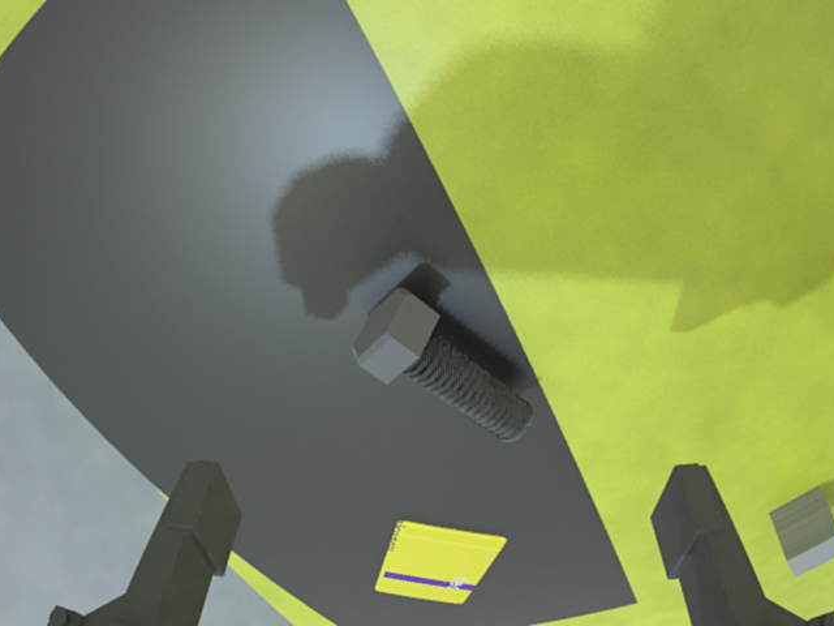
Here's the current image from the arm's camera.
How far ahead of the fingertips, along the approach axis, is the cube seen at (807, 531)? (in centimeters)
I'd say 3.7 centimeters.
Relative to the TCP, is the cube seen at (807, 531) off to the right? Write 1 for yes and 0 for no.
1
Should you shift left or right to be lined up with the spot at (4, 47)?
I'd say left.
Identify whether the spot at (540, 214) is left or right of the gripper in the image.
It's right for the spot at (540, 214).
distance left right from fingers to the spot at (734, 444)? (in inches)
4.8 inches right or so.
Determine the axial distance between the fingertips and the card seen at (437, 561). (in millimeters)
The card seen at (437, 561) is 67 millimeters ahead.
